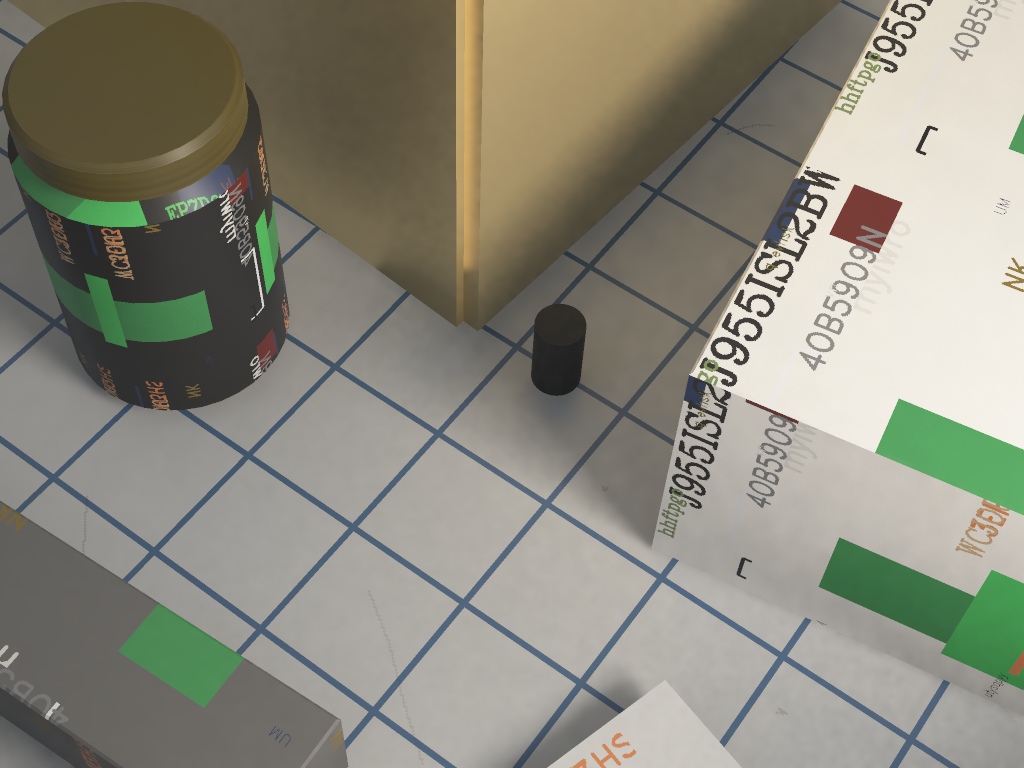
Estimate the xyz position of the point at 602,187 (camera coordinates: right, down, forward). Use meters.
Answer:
(0.031, -0.067, 0.535)

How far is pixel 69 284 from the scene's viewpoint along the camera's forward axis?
0.45m

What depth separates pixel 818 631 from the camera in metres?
0.47

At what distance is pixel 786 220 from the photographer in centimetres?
42.9

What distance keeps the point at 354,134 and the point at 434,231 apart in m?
0.04

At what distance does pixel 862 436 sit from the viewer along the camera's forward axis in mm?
390

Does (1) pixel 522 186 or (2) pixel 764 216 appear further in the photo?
(2) pixel 764 216

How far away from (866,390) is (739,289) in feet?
0.14

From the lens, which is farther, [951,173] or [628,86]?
[628,86]

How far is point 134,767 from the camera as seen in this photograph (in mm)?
399

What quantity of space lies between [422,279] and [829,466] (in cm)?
17.0

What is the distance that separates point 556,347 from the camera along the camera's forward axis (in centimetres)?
48.6

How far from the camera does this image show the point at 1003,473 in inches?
15.17

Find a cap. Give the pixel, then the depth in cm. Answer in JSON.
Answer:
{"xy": [558, 349], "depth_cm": 48.7}

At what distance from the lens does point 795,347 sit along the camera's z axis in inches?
15.94

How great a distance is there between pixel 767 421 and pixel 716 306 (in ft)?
0.45

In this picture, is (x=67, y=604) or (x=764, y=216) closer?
(x=67, y=604)

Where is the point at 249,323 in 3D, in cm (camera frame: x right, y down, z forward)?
(-8.0, -1.8, 47.8)
